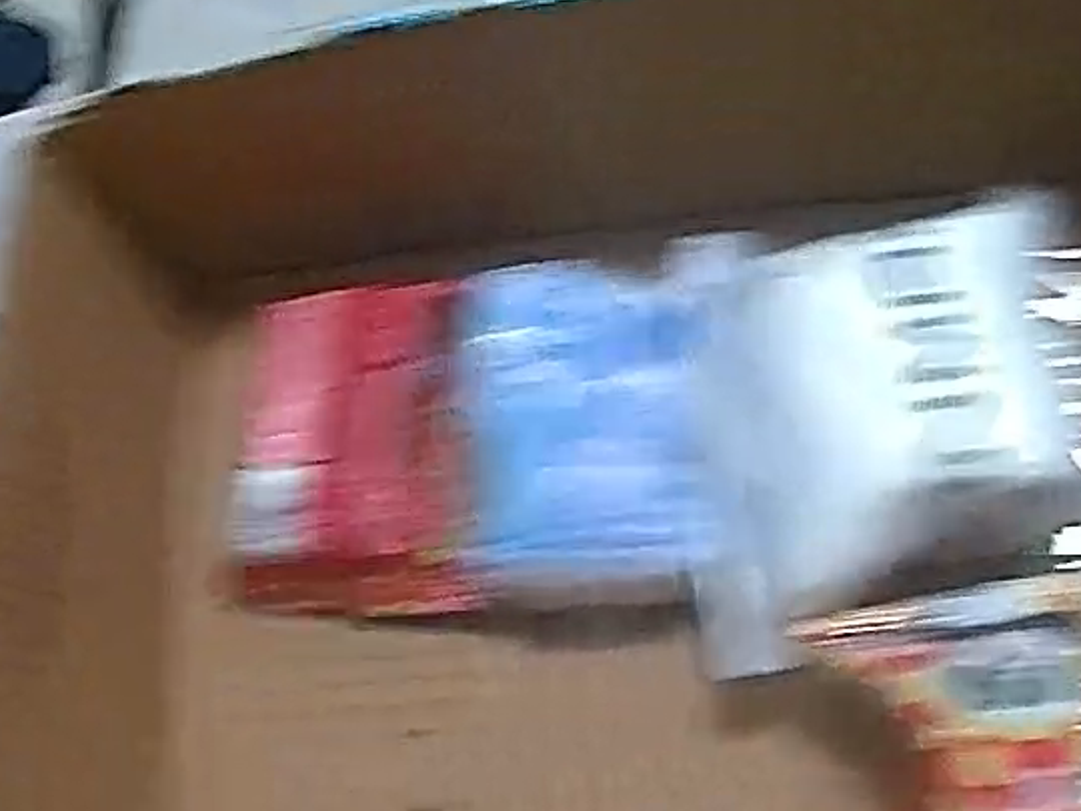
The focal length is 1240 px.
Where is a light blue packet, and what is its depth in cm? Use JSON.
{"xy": [585, 425], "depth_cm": 33.9}
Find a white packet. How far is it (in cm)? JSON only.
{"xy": [885, 425], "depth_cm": 29.5}
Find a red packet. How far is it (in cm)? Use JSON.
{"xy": [345, 455], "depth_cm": 35.8}
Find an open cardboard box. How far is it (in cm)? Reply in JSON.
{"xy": [85, 405], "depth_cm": 35.0}
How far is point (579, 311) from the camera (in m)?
0.352
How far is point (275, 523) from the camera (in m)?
0.359
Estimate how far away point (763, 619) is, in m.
0.316
